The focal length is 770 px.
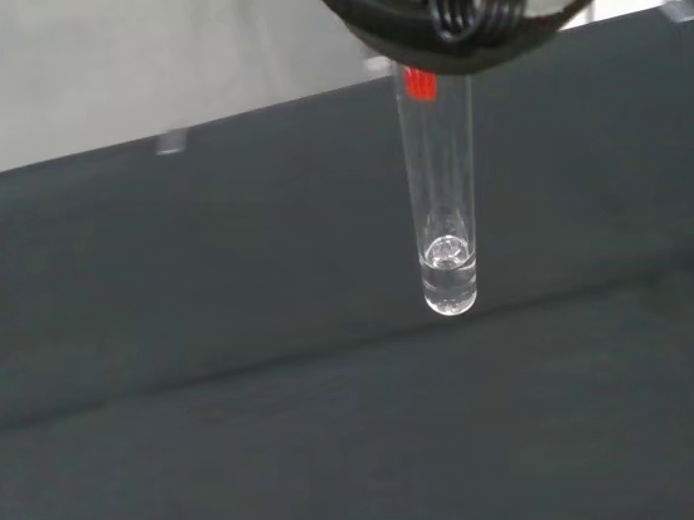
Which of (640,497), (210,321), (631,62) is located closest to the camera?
(640,497)

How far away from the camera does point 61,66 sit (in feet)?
4.020

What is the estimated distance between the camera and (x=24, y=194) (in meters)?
0.739

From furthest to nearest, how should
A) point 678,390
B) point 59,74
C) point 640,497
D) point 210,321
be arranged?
1. point 59,74
2. point 210,321
3. point 678,390
4. point 640,497

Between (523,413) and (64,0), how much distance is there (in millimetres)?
1033

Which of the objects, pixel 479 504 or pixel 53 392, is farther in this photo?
pixel 53 392

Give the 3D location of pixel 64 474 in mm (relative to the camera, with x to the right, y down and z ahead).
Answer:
(-174, 132, 481)

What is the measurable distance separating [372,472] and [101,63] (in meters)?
1.014

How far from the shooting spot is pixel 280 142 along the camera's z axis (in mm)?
712

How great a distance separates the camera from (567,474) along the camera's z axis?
16.24 inches

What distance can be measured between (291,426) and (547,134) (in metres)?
0.331

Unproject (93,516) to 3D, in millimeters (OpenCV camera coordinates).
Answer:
(-147, 150, 454)

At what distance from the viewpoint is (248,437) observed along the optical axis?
0.473 m

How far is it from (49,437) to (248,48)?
102.7 cm

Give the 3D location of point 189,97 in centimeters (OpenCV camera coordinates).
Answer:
(-27.5, -28.5, 135.1)

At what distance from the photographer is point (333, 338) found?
519 millimetres

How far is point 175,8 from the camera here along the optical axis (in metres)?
1.286

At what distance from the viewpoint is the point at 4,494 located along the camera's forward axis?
47.9 centimetres

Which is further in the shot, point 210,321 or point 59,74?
point 59,74

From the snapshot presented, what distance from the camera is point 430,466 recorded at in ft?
1.419

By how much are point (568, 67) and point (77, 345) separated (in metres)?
0.484

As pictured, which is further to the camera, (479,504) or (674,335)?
(674,335)

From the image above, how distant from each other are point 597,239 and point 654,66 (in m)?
0.231
